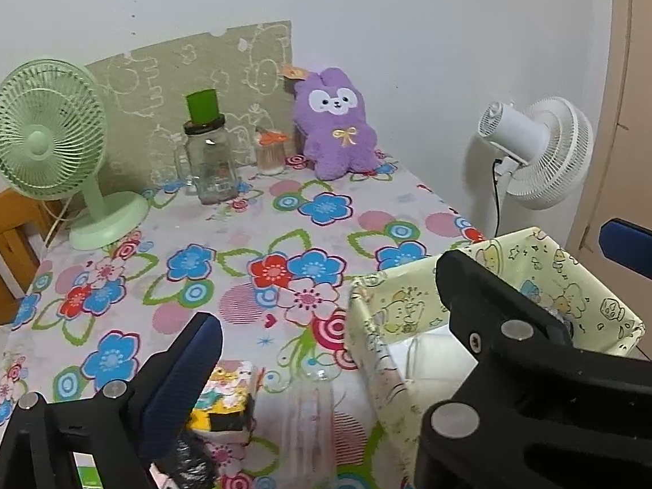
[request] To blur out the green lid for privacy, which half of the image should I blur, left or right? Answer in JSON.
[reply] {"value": "left"}
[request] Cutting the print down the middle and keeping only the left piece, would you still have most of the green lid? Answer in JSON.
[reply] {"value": "yes"}
